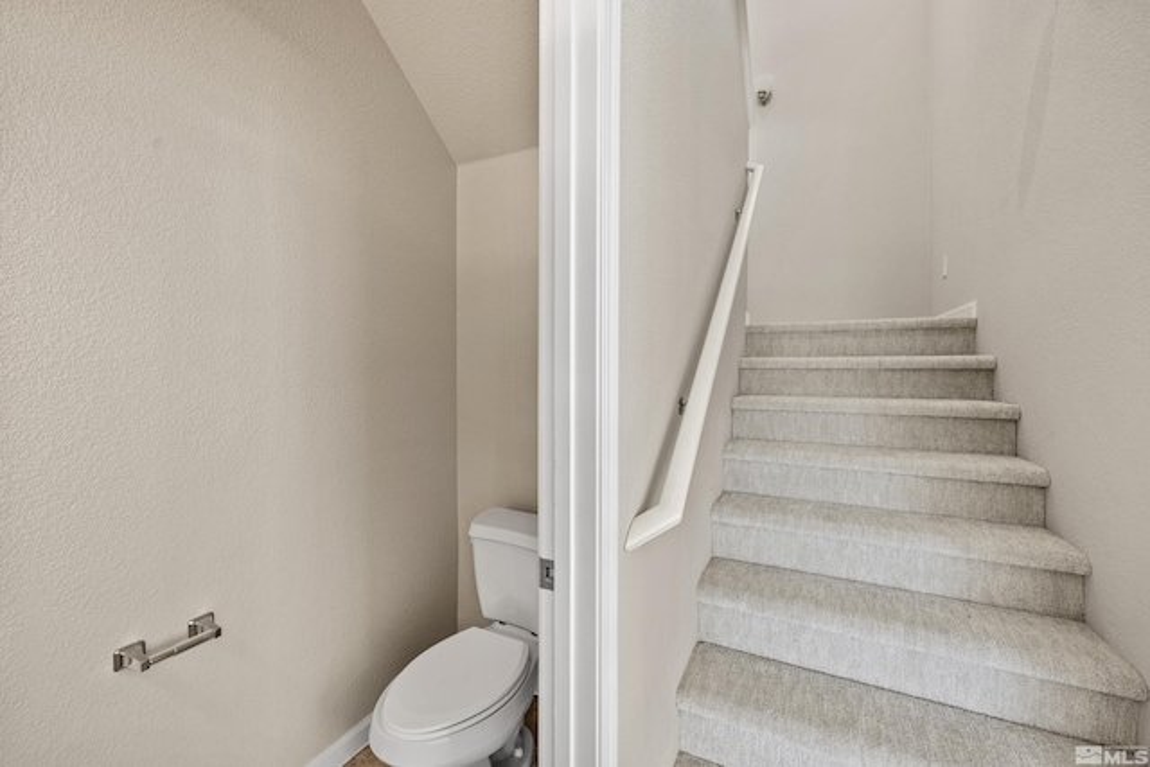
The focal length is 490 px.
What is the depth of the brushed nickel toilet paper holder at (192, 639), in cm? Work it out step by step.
Edge pixels: (112, 668), (219, 625)
True size ≈ 26.3 cm
Size in pixels = √((219 − 112)² + (668 − 625)²) = 115 px
Depth = focal length × true size / size in pixels = 490 × 26.3 / 115 = 112.1 cm
